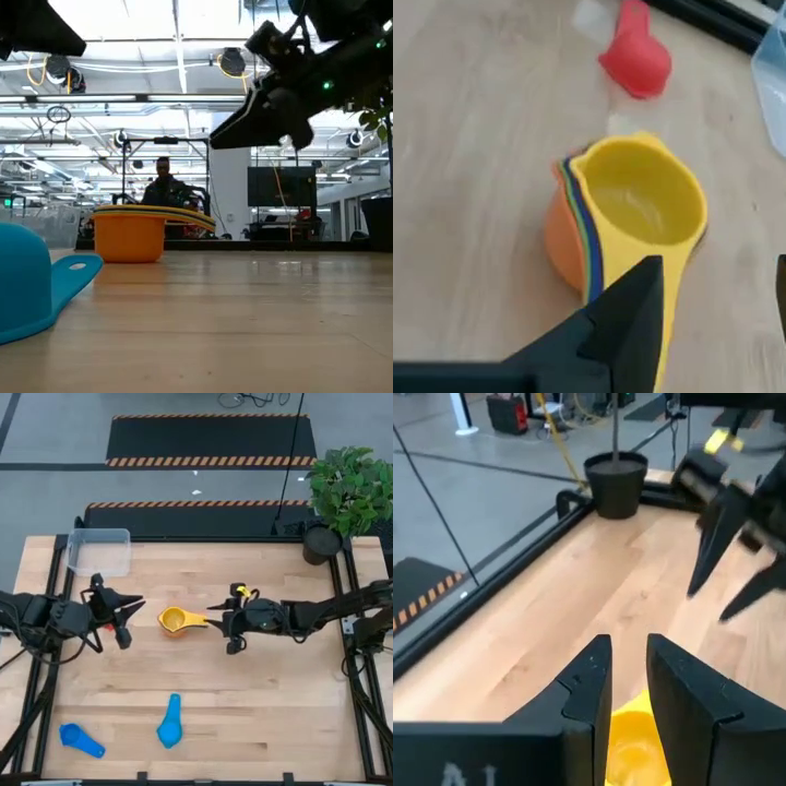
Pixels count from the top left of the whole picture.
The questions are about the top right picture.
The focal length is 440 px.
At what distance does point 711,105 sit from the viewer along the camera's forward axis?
1.335 ft

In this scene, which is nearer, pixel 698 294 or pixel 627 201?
pixel 627 201

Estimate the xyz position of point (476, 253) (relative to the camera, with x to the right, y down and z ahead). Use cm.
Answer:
(-5.5, 2.9, 23.8)

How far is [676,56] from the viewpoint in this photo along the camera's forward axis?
43.6 centimetres

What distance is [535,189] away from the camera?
0.902 ft

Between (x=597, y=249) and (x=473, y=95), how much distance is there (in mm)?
161

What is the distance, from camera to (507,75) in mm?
328

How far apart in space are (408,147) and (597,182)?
108 millimetres

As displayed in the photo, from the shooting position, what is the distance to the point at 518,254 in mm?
246

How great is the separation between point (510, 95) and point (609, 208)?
0.131 m

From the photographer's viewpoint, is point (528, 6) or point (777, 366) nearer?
point (777, 366)

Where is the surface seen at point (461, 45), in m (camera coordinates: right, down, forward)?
(-0.086, -0.105, 0.328)

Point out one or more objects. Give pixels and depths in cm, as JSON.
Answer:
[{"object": "red cup", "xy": [635, 61], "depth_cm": 36.4}]

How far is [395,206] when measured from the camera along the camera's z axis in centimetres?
23.9

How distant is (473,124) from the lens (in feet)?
0.949

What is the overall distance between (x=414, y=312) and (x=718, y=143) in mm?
267

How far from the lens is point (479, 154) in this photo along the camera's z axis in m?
0.277

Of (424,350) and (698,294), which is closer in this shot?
(424,350)
